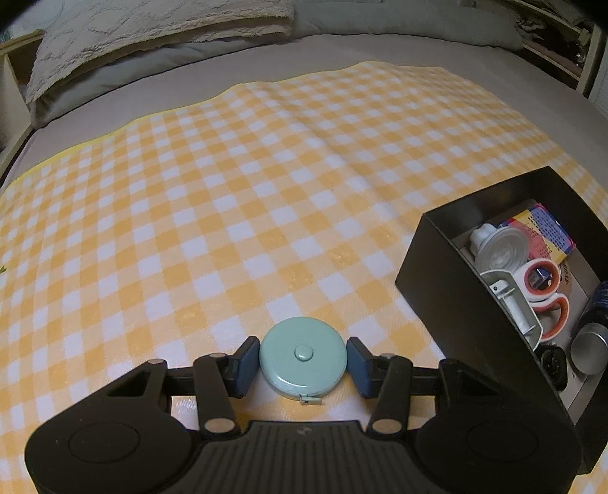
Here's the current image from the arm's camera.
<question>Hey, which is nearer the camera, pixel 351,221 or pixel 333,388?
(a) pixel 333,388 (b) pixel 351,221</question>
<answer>a</answer>
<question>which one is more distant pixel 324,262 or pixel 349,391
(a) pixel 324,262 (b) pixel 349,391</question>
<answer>a</answer>
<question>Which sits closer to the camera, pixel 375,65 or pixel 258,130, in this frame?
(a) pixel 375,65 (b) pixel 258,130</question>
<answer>b</answer>
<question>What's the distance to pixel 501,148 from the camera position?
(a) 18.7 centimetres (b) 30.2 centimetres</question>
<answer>b</answer>
